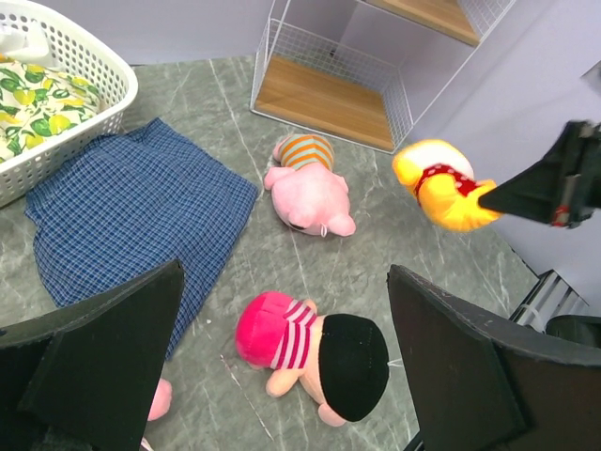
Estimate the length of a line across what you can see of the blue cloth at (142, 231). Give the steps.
Actual size ≈ 22.6 cm
Endpoints: (48, 178), (218, 275)
Size in pixels = sqrt((218 - 48)^2 + (275 - 178)^2) = 196 px
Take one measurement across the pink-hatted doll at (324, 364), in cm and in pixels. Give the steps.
Actual size ≈ 17.0 cm
Endpoints: (236, 335), (386, 384)
Size in pixels = sqrt((386 - 236)^2 + (384 - 335)^2) = 158 px
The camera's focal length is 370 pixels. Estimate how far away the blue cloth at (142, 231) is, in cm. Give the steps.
Distance from the camera = focal length * actual size / size in pixels = 370 * 22.6 / 196 = 42.7 cm
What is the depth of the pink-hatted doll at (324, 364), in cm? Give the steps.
Distance from the camera = focal length * actual size / size in pixels = 370 * 17.0 / 158 = 39.8 cm
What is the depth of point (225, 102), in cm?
65.4
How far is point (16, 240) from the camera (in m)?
0.404
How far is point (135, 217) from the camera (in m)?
0.419
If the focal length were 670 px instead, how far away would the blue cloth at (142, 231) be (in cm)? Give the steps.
Distance from the camera = focal length * actual size / size in pixels = 670 * 22.6 / 196 = 77.3 cm
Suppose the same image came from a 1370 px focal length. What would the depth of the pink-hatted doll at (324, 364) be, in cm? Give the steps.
Distance from the camera = focal length * actual size / size in pixels = 1370 * 17.0 / 158 = 147.4 cm
